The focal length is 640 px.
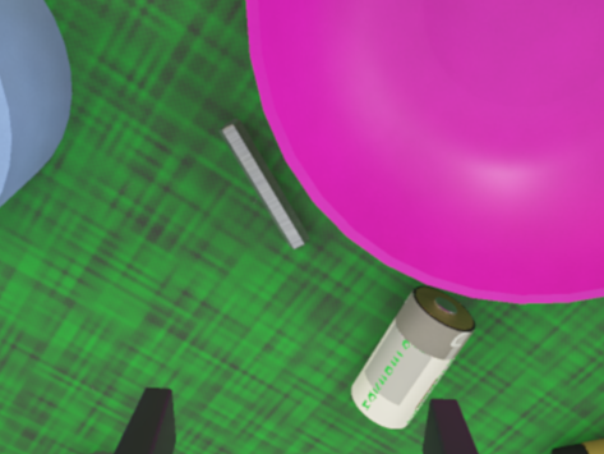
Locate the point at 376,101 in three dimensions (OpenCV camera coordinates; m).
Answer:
(0.023, -0.039, 0.202)

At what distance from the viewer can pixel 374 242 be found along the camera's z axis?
18.8cm

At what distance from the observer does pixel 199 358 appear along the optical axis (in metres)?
0.260

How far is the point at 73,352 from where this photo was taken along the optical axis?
0.259 m

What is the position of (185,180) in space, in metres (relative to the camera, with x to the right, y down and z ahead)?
(-0.041, -0.016, 0.226)

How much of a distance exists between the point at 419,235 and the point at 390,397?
0.070 m

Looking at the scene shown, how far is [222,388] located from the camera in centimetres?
26.6

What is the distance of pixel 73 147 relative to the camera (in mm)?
221

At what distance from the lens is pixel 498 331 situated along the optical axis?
0.828 feet

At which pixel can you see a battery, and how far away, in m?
[411, 357], 0.228 m

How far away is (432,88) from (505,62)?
24mm

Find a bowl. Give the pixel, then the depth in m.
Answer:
[493, 102], 0.209 m

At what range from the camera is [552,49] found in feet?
0.661

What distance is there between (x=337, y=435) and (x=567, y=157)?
0.150 meters

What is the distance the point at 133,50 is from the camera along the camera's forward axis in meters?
0.207
